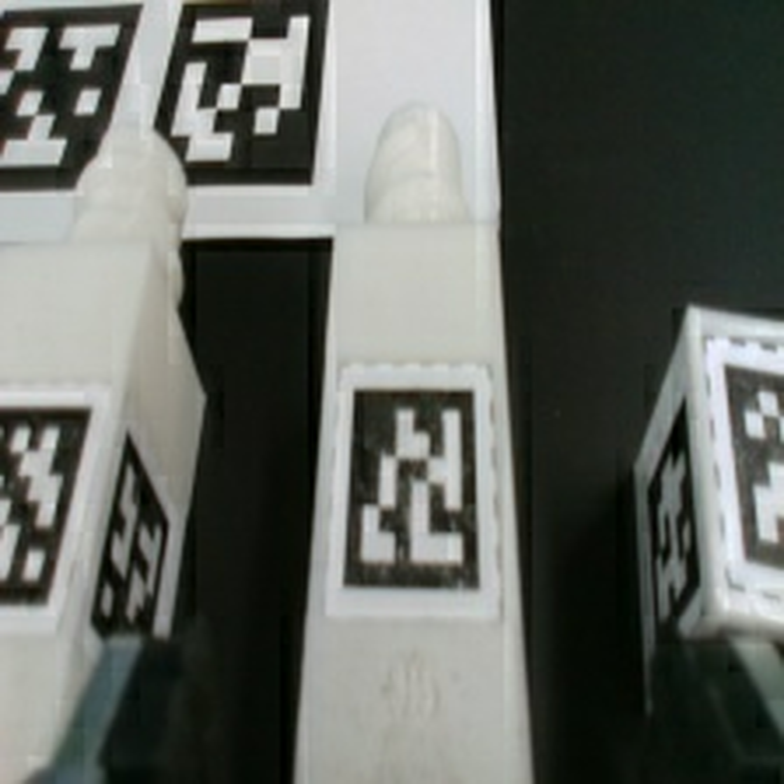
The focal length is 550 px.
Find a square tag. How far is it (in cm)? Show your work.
Pixel: (411, 526)
Edge pixels: (334, 490), (491, 490)
Apparent size = 491 - 334 = 157 px
Physical size ≈ 2.3 cm
Distance = focal length × physical size / apparent size = 550 × 2.3 / 157 = 8.1 cm
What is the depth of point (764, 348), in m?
0.089
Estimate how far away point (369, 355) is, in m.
0.089
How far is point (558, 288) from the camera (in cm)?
13.4
